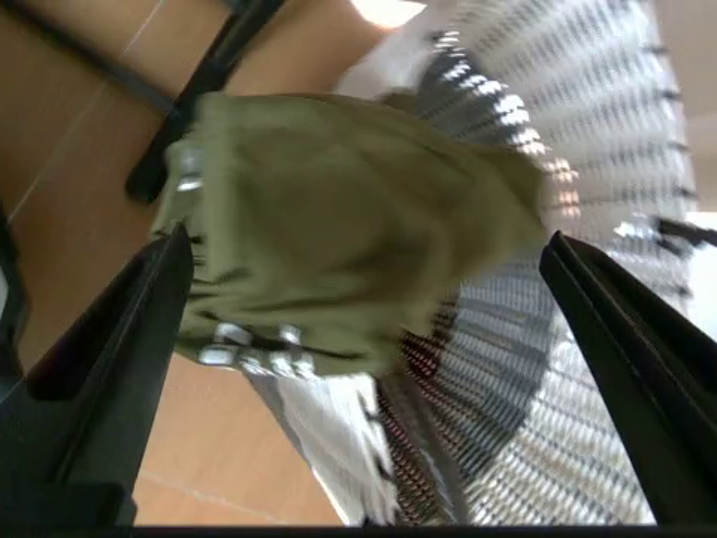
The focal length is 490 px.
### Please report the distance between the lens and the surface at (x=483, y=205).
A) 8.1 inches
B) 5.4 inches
A

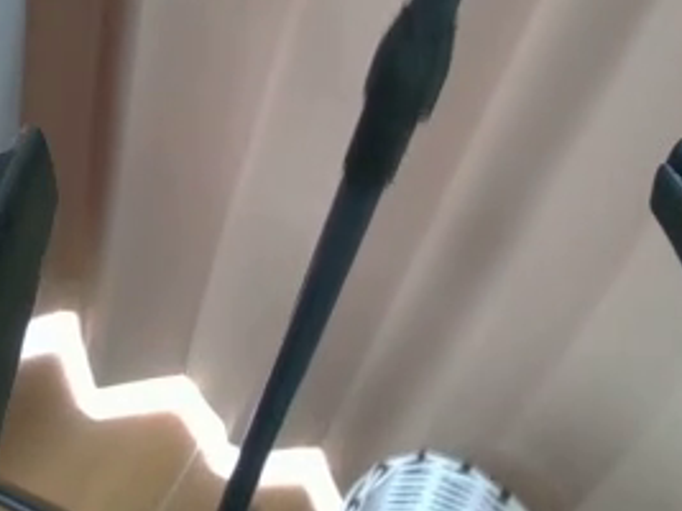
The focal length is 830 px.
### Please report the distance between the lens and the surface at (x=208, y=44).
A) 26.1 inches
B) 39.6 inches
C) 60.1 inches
A

